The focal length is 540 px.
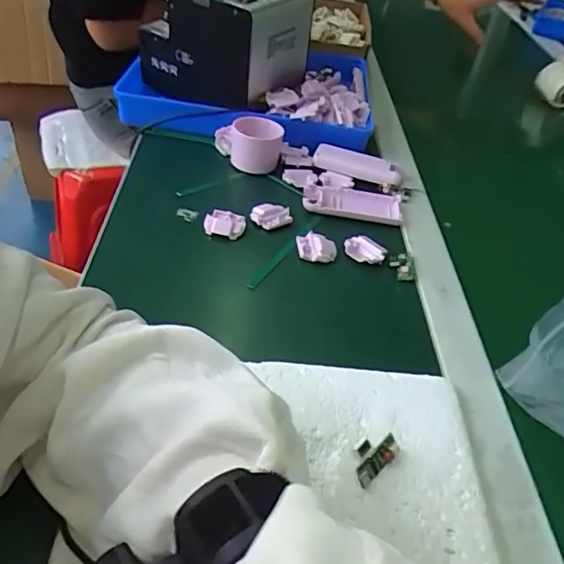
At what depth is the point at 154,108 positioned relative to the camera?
2.089ft

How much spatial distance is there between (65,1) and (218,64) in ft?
1.423

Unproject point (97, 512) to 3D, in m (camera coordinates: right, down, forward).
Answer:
(-0.090, 0.112, 0.263)

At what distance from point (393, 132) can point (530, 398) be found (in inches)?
17.02

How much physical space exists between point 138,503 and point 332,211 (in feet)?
1.300

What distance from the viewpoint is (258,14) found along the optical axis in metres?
0.571

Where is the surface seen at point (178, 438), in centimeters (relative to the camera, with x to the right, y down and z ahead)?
(-4.3, 6.5, 22.3)

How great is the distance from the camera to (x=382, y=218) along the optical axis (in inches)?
22.29

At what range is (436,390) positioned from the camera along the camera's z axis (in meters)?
0.395

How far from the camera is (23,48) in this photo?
1.147 m

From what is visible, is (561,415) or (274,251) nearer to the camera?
(561,415)

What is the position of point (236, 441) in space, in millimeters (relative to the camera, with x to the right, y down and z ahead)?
(-18, 64, 216)

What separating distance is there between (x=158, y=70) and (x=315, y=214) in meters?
0.304

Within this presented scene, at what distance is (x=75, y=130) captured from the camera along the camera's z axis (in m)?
1.106

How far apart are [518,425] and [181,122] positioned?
480 mm

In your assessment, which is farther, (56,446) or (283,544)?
(56,446)

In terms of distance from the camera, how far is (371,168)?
2.029 ft

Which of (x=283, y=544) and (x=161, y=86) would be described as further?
(x=161, y=86)

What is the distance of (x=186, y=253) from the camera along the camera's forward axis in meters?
0.540

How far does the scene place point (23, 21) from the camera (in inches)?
44.14

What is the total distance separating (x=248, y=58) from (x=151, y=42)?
0.149 m

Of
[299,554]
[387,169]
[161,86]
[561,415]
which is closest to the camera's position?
[299,554]

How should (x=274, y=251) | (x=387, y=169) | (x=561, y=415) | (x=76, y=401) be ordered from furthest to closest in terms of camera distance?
(x=387, y=169)
(x=274, y=251)
(x=561, y=415)
(x=76, y=401)
